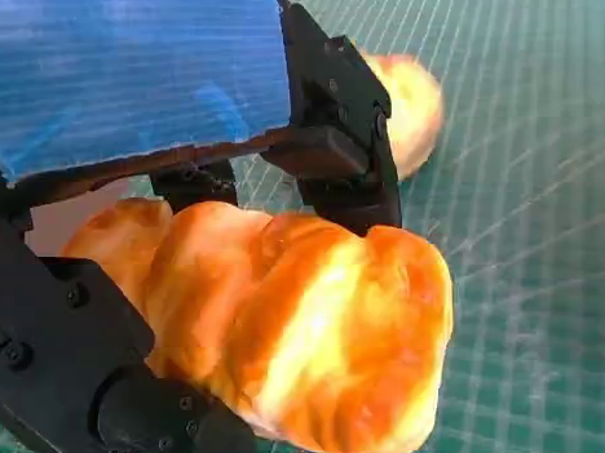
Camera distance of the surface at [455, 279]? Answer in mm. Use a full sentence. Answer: In camera coordinates, the surface at [455, 279] has a depth of 194 millimetres.
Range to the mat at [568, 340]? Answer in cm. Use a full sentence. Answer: The mat at [568, 340] appears at a camera distance of 16.9 centimetres.
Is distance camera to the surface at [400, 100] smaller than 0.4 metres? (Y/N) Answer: Y
